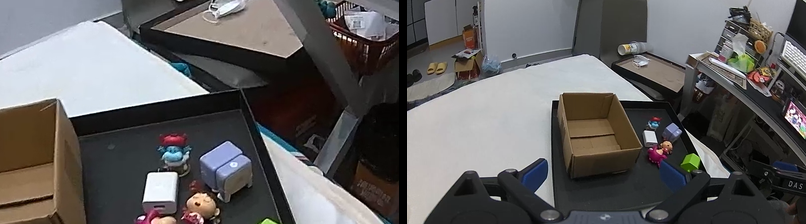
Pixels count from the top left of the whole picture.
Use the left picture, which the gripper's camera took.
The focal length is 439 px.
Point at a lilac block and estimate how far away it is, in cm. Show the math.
Pixel: (226, 168)
Endpoints: (211, 149), (240, 189)
Span in the image = sqrt((240 - 211)^2 + (189 - 149)^2) = 49 px
Physical span ≈ 5.6 cm
Distance = focal length * physical span / span in the image = 439 * 5.6 / 49 = 50.2 cm
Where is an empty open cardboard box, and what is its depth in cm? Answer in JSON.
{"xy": [4, 189], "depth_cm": 52.7}
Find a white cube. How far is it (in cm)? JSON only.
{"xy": [161, 191], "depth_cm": 48.7}
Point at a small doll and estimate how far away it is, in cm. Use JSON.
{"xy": [201, 208], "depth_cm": 45.5}
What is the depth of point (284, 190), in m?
0.488
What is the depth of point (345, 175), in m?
0.890
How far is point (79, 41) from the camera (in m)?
0.870
